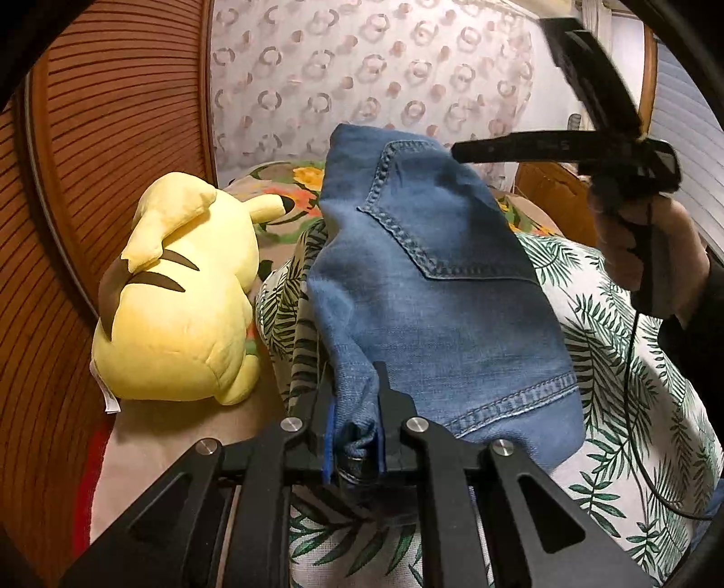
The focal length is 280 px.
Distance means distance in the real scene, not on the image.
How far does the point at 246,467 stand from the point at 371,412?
43 mm

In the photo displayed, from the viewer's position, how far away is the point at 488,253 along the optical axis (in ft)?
0.513

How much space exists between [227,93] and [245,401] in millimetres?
1860

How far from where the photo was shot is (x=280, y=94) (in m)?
1.345

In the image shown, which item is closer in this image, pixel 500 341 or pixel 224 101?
pixel 500 341

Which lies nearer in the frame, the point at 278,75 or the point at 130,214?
the point at 130,214

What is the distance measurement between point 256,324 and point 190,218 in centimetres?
18.9

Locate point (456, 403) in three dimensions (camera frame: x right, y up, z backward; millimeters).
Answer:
(40, -39, -101)

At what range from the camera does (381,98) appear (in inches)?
56.77

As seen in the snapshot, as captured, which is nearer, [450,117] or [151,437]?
[151,437]

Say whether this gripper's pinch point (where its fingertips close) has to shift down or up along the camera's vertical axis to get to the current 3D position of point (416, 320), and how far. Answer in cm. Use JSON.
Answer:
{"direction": "up", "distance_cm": 2.7}

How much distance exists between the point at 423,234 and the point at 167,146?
76.0cm

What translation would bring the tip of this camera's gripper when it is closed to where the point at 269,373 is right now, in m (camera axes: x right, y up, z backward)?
(-0.126, -0.067, -0.256)

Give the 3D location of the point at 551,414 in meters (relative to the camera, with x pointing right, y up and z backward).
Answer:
(0.088, -0.049, -0.095)

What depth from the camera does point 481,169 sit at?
1755mm

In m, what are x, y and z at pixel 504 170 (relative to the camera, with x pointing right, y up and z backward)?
(1.151, 1.037, -1.763)

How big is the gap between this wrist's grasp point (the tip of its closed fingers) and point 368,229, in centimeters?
8.8

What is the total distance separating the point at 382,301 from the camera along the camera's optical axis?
0.133m

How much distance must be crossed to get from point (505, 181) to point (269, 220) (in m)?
2.035

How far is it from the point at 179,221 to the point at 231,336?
17.6 centimetres

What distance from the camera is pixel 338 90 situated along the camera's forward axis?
1.379 m

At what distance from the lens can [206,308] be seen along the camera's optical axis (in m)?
0.288

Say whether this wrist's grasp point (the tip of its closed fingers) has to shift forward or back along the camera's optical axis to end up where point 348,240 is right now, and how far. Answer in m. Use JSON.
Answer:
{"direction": "forward", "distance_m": 0.028}

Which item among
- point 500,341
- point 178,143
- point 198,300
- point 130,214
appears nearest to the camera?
point 500,341

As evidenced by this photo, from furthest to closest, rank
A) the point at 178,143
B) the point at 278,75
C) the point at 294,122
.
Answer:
the point at 294,122, the point at 278,75, the point at 178,143

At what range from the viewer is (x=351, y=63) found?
125.0 centimetres

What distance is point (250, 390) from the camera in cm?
35.2
